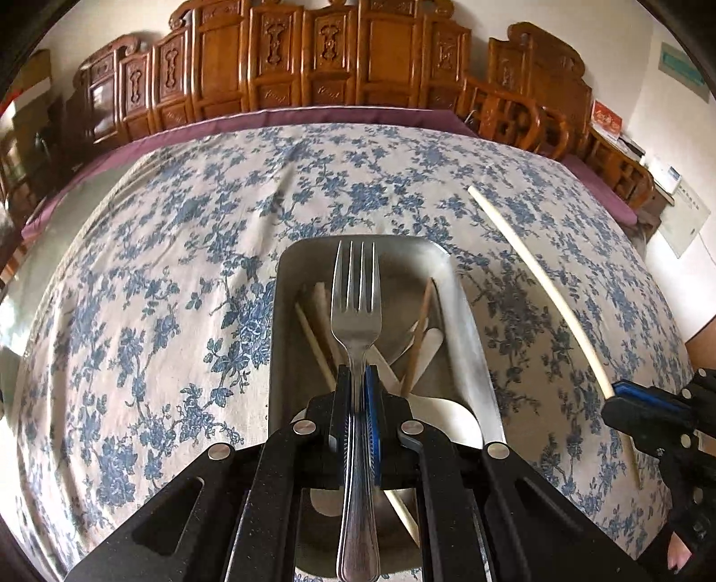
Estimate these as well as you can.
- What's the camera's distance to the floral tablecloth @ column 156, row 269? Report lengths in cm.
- 23.7 cm or so.
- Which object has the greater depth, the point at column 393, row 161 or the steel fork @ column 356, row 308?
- It would be the point at column 393, row 161.
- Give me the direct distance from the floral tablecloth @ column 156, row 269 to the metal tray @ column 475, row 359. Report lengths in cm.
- About 30.5 cm.
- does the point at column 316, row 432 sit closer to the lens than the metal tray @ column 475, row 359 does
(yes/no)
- yes
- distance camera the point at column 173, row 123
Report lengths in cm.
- It's roughly 87.9 cm from the lens.
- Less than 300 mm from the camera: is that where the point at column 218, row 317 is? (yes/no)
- yes
